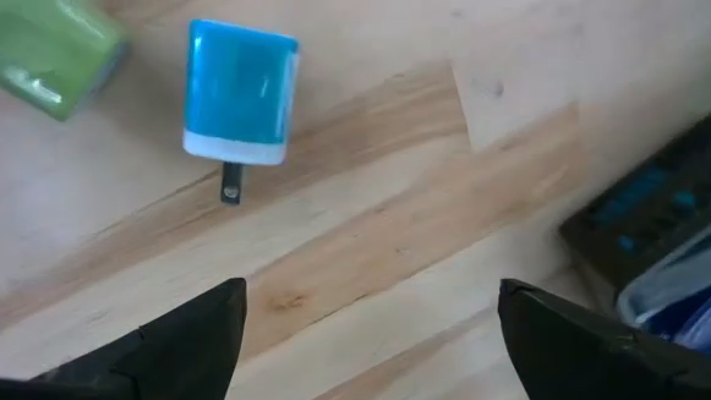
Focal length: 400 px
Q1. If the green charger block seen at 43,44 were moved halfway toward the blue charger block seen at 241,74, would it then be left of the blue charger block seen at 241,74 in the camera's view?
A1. yes

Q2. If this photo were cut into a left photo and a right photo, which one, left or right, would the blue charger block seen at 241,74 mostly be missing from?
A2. right

